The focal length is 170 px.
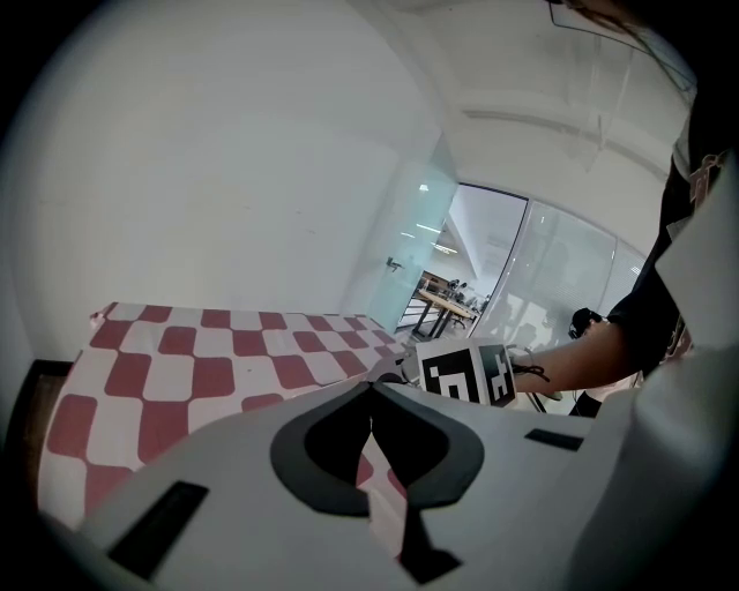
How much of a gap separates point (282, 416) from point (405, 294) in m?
2.12

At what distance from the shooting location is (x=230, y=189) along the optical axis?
599mm

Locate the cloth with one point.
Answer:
(208, 371)

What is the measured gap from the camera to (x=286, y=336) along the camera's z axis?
0.39 m

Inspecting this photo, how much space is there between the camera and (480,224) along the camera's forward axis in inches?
92.74

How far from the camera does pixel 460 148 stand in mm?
1525

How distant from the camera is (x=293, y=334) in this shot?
0.41 m

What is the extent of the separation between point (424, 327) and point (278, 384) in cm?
351.9

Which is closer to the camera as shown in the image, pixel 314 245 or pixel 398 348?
pixel 398 348

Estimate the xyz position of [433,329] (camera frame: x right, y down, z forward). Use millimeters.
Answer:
(1236, 620, 3138)

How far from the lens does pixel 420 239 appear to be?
1.82 meters

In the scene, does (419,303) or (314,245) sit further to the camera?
(419,303)

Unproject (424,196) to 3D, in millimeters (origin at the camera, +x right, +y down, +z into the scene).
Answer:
(554, -983, 1531)

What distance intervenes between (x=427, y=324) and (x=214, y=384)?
3799mm

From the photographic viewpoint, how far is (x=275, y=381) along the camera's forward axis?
258 millimetres

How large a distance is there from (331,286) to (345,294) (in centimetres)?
18.4

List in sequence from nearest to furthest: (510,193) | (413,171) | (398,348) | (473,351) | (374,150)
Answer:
(473,351)
(398,348)
(374,150)
(413,171)
(510,193)

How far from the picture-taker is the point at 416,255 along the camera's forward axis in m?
1.90
